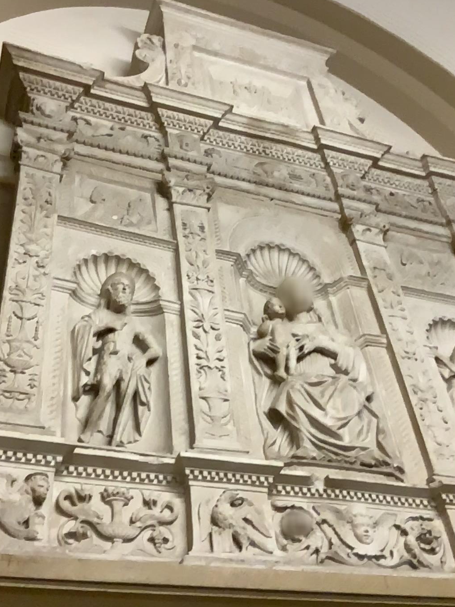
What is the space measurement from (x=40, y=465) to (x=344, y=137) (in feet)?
7.39

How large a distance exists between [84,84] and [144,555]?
197 centimetres

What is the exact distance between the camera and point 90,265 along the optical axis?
2386mm

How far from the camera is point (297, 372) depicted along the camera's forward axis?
7.68 feet

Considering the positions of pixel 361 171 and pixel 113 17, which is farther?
pixel 113 17

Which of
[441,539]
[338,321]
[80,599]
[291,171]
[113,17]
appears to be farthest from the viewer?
[113,17]

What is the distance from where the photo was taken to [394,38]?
433 centimetres

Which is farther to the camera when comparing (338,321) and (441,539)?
(338,321)

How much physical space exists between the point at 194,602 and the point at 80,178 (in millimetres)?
1618

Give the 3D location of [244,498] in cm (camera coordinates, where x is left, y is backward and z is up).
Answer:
(-4, -190, -51)

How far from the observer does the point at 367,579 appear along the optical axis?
174 centimetres

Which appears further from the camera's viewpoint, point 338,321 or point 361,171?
point 361,171

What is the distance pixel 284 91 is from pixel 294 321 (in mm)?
1489

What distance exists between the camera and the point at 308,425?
2210 millimetres

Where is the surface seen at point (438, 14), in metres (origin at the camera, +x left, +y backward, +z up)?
(-1.25, -4.23, 1.71)

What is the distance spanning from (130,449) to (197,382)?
317mm

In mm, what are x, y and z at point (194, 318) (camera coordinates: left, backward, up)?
(108, -2338, -49)

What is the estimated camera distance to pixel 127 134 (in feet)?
9.52

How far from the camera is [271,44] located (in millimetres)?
3816

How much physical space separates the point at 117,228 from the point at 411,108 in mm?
2537

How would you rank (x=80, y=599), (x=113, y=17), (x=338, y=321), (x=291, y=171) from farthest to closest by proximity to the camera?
1. (x=113, y=17)
2. (x=291, y=171)
3. (x=338, y=321)
4. (x=80, y=599)

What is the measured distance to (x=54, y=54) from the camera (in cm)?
303

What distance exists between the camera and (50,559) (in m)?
1.52
